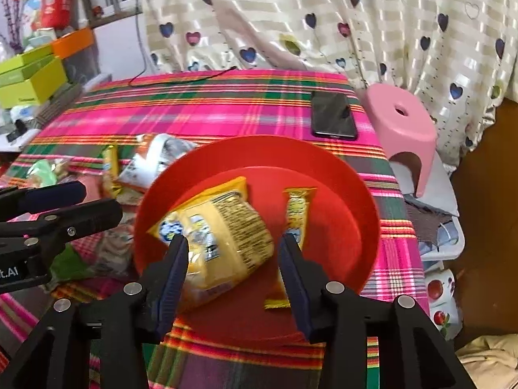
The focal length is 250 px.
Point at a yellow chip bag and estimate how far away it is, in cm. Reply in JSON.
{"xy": [229, 237], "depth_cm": 18.7}
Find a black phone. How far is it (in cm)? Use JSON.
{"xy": [331, 116], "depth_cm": 38.9}
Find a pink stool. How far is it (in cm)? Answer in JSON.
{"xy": [403, 125], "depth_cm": 46.5}
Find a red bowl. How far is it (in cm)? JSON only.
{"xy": [342, 230], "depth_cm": 23.1}
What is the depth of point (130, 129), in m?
0.441
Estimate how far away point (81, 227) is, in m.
0.115
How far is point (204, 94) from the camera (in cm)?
51.5
